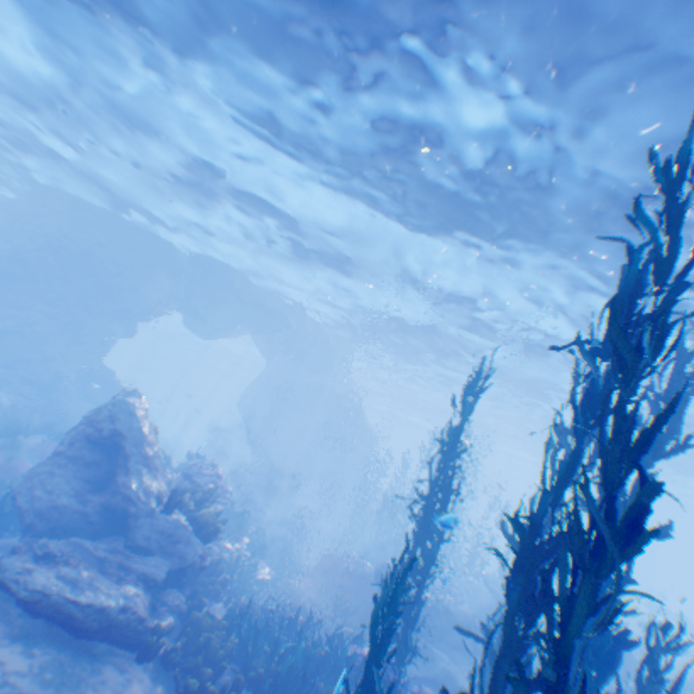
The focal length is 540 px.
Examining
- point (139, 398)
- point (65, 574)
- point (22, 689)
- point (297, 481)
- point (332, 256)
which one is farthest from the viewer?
point (297, 481)

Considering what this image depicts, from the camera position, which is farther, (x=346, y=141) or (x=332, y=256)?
(x=332, y=256)

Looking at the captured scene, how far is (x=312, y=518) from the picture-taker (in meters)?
32.0

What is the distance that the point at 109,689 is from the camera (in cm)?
785

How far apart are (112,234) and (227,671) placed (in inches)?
913

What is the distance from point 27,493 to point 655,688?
38.0 ft

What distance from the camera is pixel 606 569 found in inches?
169

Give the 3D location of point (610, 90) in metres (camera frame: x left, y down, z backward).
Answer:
(-4.78, -4.67, -10.03)

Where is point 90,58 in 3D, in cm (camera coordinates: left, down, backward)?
(705, -792, -1476)

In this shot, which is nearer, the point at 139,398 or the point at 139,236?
the point at 139,398

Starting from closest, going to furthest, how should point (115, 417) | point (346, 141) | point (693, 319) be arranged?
1. point (115, 417)
2. point (346, 141)
3. point (693, 319)

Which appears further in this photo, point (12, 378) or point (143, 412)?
point (12, 378)

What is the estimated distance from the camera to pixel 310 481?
3403 cm

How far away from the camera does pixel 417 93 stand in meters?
11.8

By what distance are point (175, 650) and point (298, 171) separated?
13237 millimetres

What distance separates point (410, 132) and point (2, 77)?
14.0 m

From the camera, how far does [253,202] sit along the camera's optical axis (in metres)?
20.3

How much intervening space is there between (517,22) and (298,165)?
8.37 m

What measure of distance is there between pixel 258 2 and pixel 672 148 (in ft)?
28.5

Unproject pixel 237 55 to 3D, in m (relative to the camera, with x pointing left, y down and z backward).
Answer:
(2.54, -6.77, -12.56)

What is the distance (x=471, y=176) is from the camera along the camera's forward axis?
46.1 ft

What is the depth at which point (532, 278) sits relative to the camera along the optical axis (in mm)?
18473

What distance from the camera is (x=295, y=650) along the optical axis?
399 inches
